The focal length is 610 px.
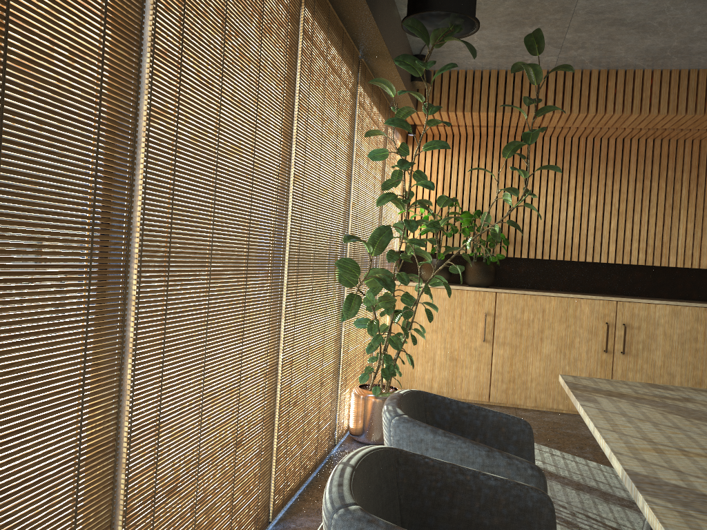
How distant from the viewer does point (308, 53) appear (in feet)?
11.4

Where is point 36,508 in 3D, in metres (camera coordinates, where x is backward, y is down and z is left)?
(-1.53, 0.61, 0.79)

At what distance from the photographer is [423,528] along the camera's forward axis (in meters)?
1.90

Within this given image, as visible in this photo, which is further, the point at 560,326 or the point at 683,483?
the point at 560,326

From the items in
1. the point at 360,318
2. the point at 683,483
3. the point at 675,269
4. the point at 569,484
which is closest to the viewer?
the point at 683,483

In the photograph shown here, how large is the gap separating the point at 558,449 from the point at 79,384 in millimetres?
4478

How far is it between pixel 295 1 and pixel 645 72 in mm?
4134

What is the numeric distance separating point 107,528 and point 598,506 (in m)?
3.25

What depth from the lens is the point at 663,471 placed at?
1.83 metres

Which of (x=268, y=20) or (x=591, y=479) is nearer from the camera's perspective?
(x=268, y=20)

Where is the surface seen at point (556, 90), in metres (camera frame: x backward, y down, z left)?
(-6.08, -1.74, -2.01)

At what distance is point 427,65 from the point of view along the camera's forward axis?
12.8 feet

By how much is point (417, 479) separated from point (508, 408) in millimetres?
4990

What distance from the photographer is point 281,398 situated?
11.1 ft

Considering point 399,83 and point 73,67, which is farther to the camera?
point 399,83

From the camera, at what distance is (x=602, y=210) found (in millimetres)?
7015

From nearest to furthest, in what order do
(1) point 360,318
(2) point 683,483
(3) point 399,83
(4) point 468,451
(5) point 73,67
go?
1. (5) point 73,67
2. (2) point 683,483
3. (4) point 468,451
4. (1) point 360,318
5. (3) point 399,83

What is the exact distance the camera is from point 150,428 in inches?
80.3

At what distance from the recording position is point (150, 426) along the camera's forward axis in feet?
6.73

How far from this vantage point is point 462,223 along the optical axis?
24.1 ft

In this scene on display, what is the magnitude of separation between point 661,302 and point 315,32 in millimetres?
4701

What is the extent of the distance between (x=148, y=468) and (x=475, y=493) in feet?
3.52

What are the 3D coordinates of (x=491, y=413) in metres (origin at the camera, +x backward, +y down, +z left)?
(-2.78, 0.67, -0.63)
